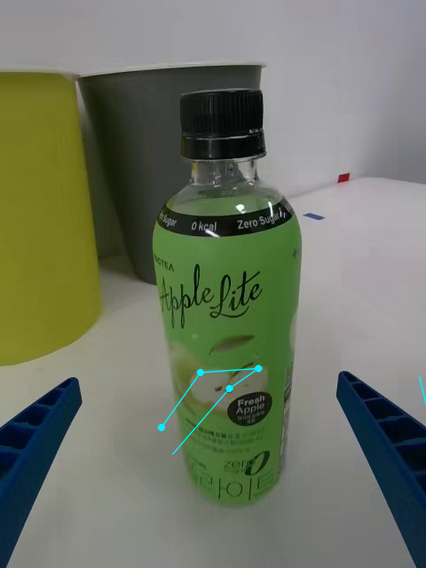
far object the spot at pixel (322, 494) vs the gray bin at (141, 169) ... the gray bin at (141, 169)
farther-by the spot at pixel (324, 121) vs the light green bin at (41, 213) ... 42 centimetres
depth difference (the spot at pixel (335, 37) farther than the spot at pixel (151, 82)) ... 33 centimetres
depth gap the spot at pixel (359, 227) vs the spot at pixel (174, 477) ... 34 centimetres
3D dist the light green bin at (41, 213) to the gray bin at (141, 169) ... 12 centimetres
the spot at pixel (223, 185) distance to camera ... 12 centimetres
